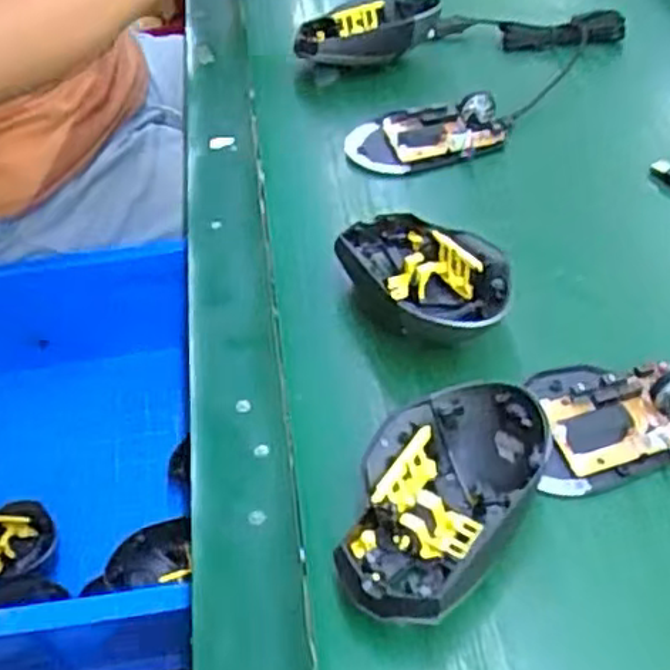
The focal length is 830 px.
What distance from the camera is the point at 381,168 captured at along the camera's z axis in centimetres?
57.1

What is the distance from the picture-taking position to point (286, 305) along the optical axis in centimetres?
50.5

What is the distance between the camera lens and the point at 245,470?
0.41 m

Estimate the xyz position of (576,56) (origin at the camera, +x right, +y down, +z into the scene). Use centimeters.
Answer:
(18.7, -21.6, 63.5)

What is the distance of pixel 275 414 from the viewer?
437 millimetres

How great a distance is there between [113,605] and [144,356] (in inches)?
14.42

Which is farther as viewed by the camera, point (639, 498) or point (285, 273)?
point (285, 273)

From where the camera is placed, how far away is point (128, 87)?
0.87m

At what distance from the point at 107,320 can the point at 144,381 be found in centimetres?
8.3

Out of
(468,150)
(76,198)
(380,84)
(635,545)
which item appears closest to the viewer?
(635,545)

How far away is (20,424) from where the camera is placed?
0.93 metres

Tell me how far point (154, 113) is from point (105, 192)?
0.13m

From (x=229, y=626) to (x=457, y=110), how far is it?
1.243 feet

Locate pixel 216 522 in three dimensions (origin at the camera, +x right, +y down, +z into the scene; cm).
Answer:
(-5.6, 8.9, 39.2)

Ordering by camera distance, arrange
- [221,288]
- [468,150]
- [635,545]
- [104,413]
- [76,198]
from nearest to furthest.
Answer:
1. [635,545]
2. [221,288]
3. [468,150]
4. [76,198]
5. [104,413]

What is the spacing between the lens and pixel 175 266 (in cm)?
85.7

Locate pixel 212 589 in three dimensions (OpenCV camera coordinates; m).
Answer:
(-0.054, 0.113, 0.368)

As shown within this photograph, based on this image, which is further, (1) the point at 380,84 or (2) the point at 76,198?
(2) the point at 76,198

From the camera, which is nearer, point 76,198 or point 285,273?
point 285,273

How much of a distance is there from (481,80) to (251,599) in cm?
40.9

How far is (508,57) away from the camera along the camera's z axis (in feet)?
2.09

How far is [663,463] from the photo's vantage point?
1.290 ft

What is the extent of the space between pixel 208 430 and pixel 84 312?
0.50 meters
